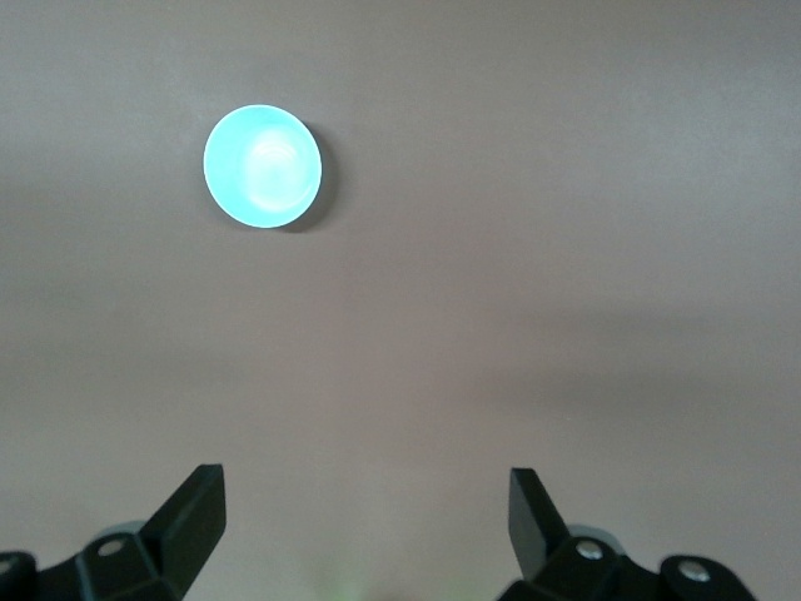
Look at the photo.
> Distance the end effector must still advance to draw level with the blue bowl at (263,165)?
37.5 cm
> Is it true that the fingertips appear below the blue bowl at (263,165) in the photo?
Yes
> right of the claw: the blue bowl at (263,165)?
No
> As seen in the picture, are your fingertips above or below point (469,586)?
Above
